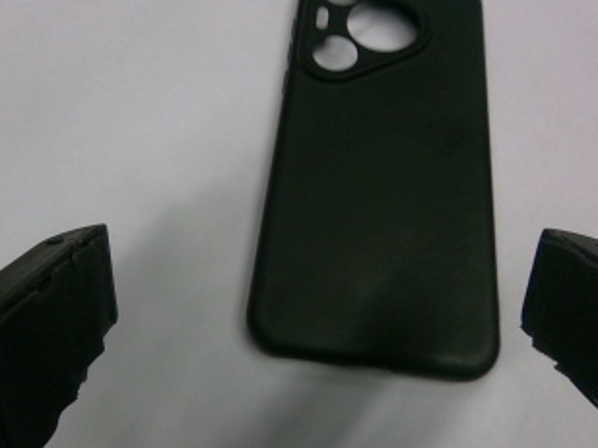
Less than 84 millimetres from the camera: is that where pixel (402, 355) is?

Nope.

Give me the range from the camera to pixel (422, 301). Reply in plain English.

Its depth is about 131 millimetres.

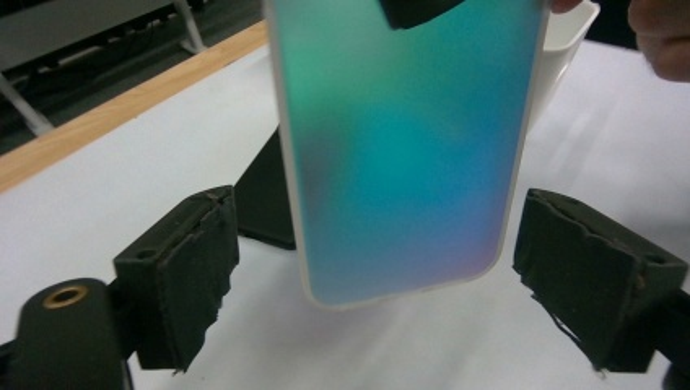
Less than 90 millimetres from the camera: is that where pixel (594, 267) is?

Yep.

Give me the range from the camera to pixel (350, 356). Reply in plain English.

Its depth is about 208 millimetres.

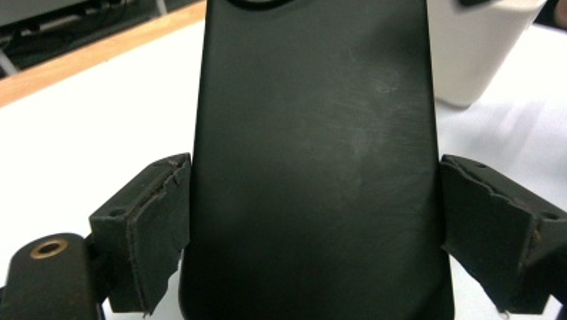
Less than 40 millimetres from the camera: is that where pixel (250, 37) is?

Nope.

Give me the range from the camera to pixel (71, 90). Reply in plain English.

Its depth is about 316 millimetres.

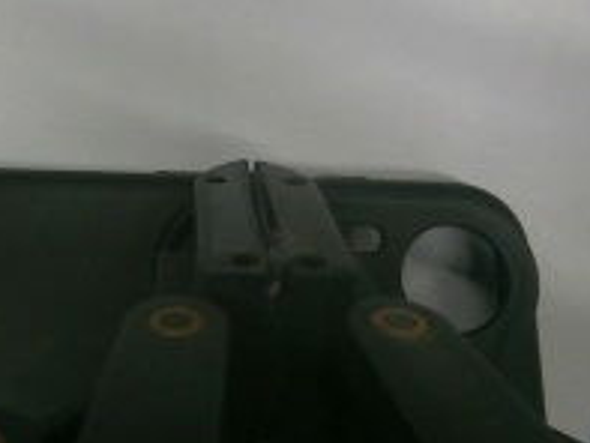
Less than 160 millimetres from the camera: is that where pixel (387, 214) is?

Yep.

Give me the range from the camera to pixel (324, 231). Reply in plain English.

Its depth is about 83 millimetres.

